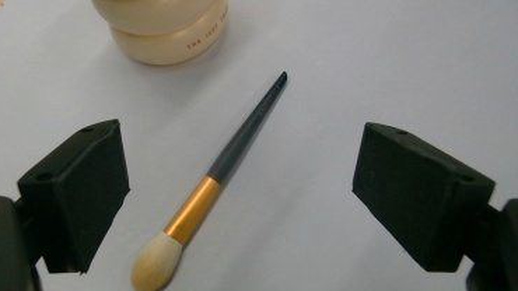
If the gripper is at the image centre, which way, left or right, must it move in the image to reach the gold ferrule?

Left

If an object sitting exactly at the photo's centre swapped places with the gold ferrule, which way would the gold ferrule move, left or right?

Right

